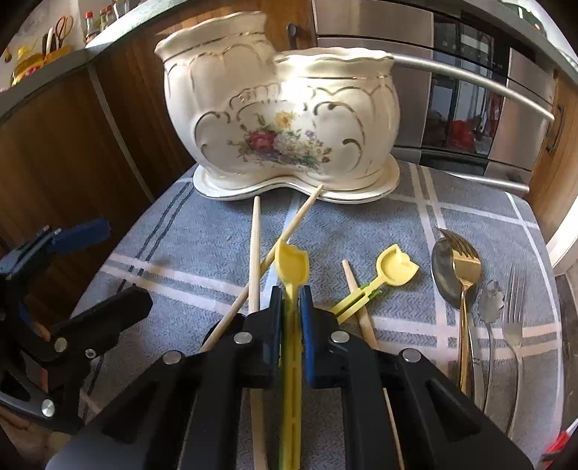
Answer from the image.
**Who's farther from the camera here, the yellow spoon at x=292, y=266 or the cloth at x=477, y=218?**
The cloth.

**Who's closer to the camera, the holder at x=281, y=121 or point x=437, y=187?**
The holder at x=281, y=121.

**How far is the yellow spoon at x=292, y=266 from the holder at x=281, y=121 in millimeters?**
88mm.

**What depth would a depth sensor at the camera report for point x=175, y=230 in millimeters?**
191mm.

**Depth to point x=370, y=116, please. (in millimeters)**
113mm.

